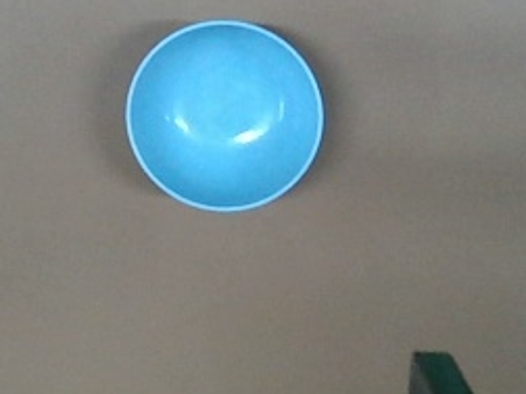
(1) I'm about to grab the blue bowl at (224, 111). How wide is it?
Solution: ~0.140 metres
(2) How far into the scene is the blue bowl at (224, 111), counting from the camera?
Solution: ~0.601 metres
